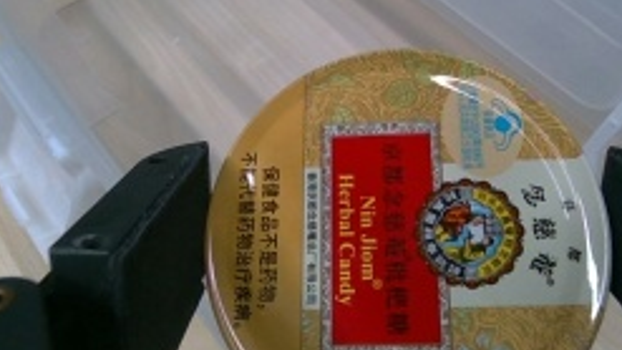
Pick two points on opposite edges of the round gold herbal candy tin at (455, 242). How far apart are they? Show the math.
Actual size ≈ 6.3 cm
Edge pixels: (210, 242), (608, 242)
Size in pixels = 608 − 210 = 398 px
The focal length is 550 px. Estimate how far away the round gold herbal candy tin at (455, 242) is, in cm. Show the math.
Distance from the camera = focal length × actual size ÷ size in pixels = 550 × 6.3 ÷ 398 = 8.7 cm
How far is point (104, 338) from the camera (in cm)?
6.6
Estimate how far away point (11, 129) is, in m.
0.22
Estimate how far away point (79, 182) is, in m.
0.18
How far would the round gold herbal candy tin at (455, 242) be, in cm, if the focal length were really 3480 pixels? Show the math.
Distance from the camera = focal length × actual size ÷ size in pixels = 3480 × 6.3 ÷ 398 = 55.1 cm
